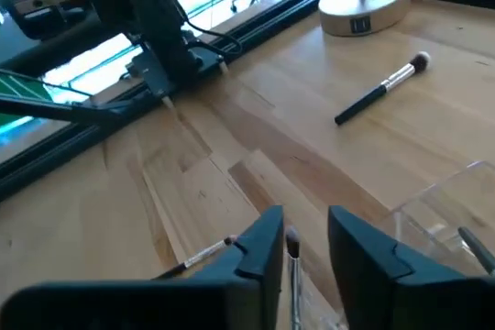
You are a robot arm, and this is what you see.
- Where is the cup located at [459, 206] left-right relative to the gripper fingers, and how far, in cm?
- Compared with the fingertips, the cup located at [459, 206] sits off to the side by 13.0 centimetres to the right.
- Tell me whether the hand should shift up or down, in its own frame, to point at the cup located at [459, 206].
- In the tool frame, pointing straight at the cup located at [459, 206] requires the gripper to move down.
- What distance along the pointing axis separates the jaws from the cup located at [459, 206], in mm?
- Along where the gripper points, the separation between its tips and the cup located at [459, 206] is 112 millimetres.
